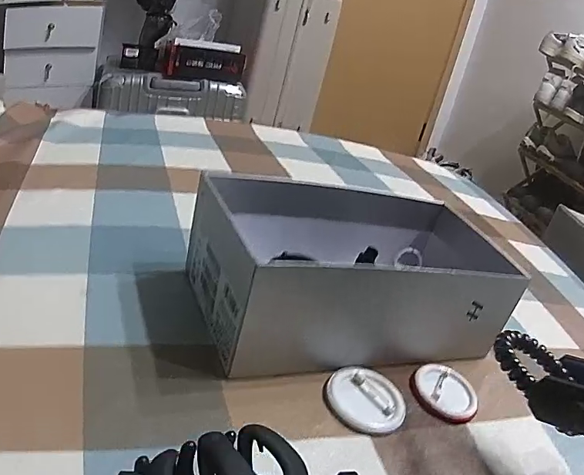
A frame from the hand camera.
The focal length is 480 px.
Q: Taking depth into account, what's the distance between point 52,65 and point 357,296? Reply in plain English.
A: The Euclidean distance from point 52,65 to point 357,296 measures 1.65 meters.
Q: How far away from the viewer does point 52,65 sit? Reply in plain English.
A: The camera sees point 52,65 at a depth of 1.46 meters.
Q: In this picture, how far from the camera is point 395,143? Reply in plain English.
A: From the viewpoint of this photo, point 395,143 is 2.62 meters away.
